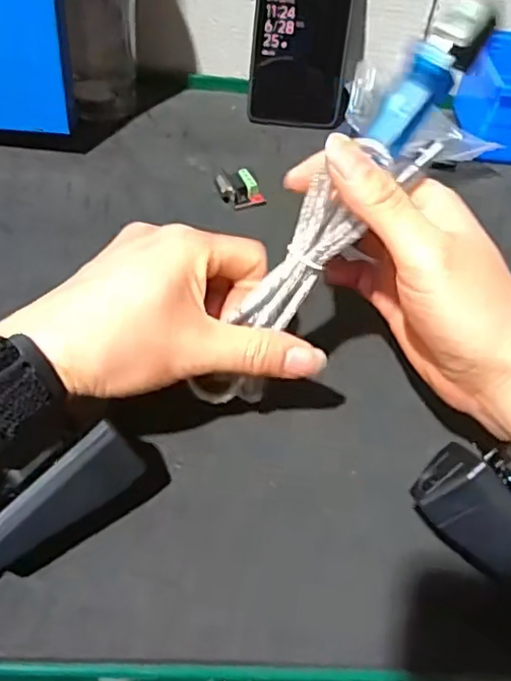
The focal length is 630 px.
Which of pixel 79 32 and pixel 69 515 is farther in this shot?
pixel 79 32

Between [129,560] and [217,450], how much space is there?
0.064 meters

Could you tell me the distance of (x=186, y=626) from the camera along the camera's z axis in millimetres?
258

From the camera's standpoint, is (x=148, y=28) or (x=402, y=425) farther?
(x=148, y=28)

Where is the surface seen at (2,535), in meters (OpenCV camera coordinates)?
(-0.094, 0.072, 0.240)

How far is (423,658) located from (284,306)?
153 millimetres

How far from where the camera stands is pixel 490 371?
25.2 centimetres

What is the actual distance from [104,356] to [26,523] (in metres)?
0.070

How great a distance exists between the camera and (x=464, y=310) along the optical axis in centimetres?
24.2

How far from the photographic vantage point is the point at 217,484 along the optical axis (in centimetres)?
29.9

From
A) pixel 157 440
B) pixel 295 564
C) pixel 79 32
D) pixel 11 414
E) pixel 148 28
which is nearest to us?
pixel 11 414

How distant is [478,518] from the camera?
240 millimetres

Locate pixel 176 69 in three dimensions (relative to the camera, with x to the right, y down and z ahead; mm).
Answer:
(-70, -239, 536)

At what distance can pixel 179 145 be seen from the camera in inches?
19.31

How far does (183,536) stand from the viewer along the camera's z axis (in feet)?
0.928

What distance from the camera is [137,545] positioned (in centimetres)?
27.8

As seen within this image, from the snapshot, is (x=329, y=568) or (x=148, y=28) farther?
(x=148, y=28)

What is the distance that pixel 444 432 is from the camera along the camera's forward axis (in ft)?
1.074

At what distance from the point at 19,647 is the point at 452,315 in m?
0.206

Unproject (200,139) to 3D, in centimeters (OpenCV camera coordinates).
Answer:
(-4.5, -16.4, 50.1)

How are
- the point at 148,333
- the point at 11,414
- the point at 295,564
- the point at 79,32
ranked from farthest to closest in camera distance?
the point at 79,32 → the point at 295,564 → the point at 148,333 → the point at 11,414

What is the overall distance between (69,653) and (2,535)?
0.171 ft

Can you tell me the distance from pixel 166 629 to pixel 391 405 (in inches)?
6.14
